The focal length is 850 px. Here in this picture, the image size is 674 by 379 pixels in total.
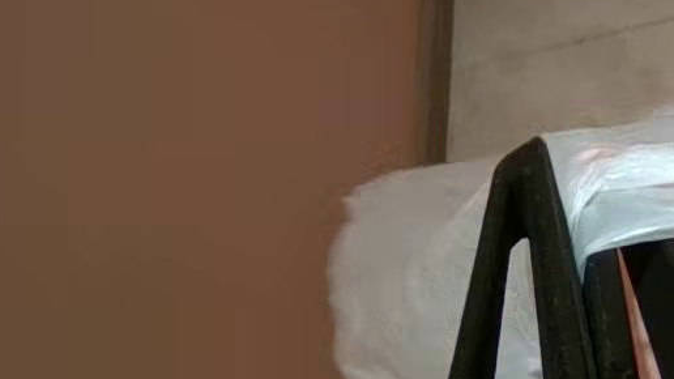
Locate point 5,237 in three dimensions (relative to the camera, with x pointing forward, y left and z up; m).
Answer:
(0.419, 0.148, -0.022)

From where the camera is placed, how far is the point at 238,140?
58.1 centimetres

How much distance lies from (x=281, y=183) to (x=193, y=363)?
15.5cm

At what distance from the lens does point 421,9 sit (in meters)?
0.870

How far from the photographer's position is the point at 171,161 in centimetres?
52.4

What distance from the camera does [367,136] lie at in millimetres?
737

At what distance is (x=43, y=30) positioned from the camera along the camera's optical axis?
0.459 meters

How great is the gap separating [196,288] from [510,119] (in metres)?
0.388

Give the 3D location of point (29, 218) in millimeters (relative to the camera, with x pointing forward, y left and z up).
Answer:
(431, 143, -14)

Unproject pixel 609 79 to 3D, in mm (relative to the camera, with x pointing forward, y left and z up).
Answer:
(751, -248, 102)

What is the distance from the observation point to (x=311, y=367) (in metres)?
0.612

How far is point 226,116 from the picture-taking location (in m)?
0.574

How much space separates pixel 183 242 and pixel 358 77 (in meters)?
0.274

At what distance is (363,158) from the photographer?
72.3 centimetres

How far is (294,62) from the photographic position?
2.153 ft
